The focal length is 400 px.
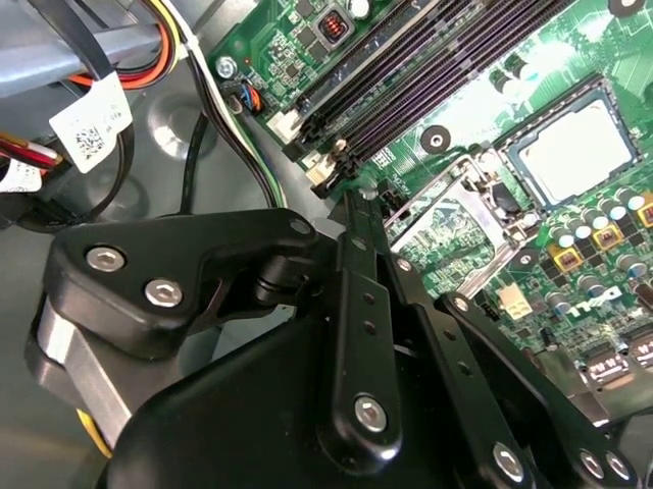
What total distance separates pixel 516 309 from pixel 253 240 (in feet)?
0.477

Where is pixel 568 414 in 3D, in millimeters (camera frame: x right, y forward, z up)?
(55, 90, -39)

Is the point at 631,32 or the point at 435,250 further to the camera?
the point at 435,250

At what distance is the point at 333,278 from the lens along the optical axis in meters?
0.101

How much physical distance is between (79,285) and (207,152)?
123mm

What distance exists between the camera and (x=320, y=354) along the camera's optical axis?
0.080 metres

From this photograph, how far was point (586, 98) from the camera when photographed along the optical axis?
0.482 ft

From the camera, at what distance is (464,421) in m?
0.071

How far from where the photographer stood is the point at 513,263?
0.630 ft

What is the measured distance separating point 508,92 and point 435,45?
0.031 m

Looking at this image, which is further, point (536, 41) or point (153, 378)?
point (536, 41)

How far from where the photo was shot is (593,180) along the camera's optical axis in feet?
0.532

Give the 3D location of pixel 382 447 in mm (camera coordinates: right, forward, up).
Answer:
(9, 61, -31)

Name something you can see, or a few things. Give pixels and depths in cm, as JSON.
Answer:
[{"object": "motherboard", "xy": [480, 113], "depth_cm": 15.6}]

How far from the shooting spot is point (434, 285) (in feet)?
0.659

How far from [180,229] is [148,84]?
0.218ft

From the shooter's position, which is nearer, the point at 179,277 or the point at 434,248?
the point at 179,277

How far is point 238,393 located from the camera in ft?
0.215
